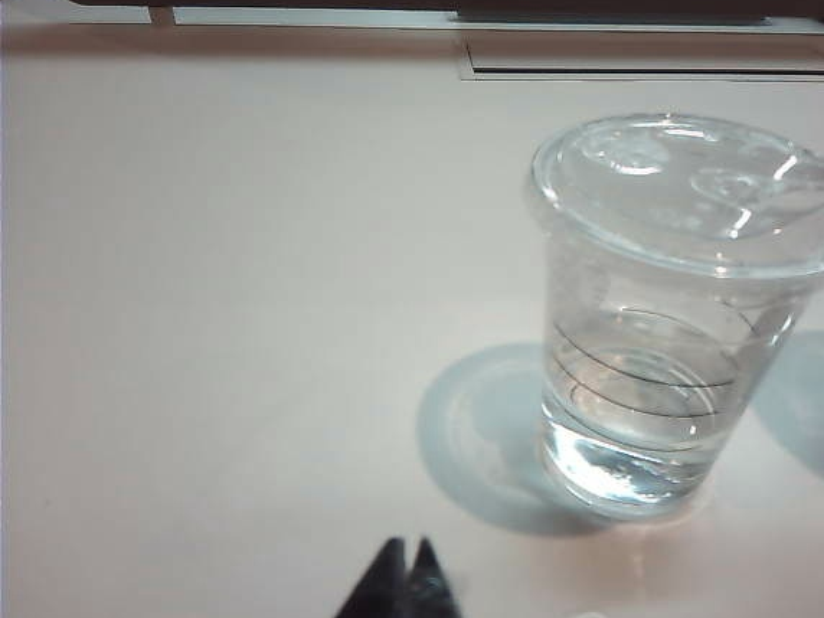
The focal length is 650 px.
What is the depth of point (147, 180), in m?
0.429
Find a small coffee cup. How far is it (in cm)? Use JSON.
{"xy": [677, 330], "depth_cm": 18.0}
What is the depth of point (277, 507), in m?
0.241
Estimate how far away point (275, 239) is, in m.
0.380
